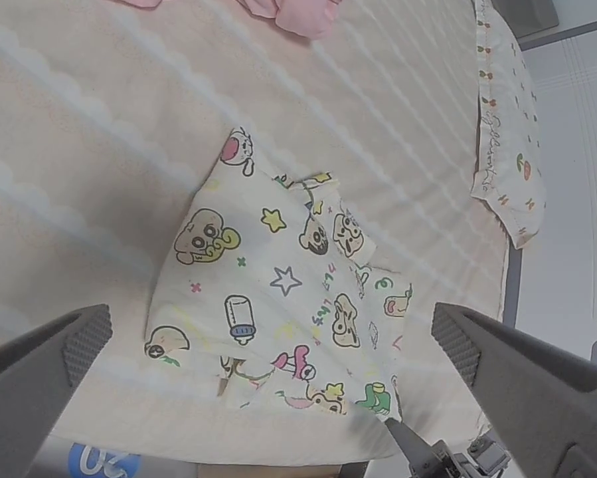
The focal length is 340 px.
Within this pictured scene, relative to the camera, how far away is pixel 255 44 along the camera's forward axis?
308 mm

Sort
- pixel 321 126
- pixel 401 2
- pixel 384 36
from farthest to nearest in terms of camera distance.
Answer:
pixel 401 2 > pixel 384 36 > pixel 321 126

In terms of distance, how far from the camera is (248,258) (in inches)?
10.58

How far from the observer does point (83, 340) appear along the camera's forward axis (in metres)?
0.082

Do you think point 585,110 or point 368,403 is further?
point 585,110

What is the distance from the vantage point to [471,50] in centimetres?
80.7

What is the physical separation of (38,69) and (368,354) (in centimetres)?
37.9

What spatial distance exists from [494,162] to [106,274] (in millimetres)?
787

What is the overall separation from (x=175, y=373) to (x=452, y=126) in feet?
2.173

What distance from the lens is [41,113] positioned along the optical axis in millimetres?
185

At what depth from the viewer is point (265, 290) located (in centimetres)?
27.7

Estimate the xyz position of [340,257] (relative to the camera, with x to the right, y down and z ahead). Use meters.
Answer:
(0.042, 0.019, 0.355)

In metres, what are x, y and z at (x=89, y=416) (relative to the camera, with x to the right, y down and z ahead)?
(-0.148, 0.140, 0.227)

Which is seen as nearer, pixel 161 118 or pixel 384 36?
pixel 161 118

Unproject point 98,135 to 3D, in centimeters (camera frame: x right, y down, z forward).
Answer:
(-14.5, -6.9, 21.6)

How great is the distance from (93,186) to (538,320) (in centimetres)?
110.1

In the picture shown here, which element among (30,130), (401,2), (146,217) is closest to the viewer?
(30,130)

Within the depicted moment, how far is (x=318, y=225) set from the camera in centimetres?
33.5

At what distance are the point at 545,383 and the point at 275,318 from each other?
0.230m

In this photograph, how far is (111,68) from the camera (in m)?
0.215

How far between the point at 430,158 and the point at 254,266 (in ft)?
1.431

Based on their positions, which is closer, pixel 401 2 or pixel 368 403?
pixel 368 403

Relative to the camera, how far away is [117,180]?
23.0 centimetres
